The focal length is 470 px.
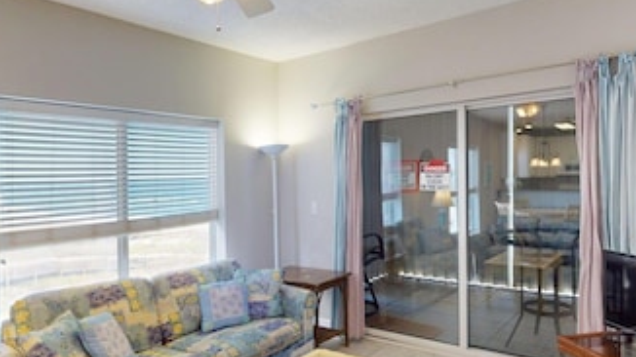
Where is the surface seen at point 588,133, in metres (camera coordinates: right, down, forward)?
(1.76, -0.28, 3.16)

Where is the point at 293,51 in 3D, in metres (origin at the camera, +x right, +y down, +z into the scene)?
(-0.24, -1.20, 4.68)

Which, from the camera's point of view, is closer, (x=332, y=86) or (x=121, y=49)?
(x=121, y=49)

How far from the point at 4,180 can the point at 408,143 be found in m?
3.11

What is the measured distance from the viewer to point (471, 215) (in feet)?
12.7

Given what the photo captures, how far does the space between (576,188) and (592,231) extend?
1.15ft

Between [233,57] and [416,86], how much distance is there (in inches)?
68.7

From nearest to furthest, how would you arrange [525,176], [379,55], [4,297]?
[4,297]
[525,176]
[379,55]

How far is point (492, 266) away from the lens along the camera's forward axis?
12.5ft

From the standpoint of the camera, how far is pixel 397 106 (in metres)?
4.18

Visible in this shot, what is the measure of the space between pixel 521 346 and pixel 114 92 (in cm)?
370

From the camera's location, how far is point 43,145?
10.8ft

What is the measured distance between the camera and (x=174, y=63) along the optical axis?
13.3ft

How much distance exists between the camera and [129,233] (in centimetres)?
373

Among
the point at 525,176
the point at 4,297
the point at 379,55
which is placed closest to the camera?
the point at 4,297

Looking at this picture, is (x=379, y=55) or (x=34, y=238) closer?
(x=34, y=238)

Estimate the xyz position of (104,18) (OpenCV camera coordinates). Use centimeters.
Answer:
(-159, -117, 360)

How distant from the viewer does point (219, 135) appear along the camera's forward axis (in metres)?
4.51

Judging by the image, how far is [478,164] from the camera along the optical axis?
12.6ft

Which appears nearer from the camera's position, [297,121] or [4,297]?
[4,297]

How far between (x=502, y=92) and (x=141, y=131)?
112 inches

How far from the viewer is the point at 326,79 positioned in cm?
468

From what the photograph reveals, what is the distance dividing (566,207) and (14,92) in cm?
382
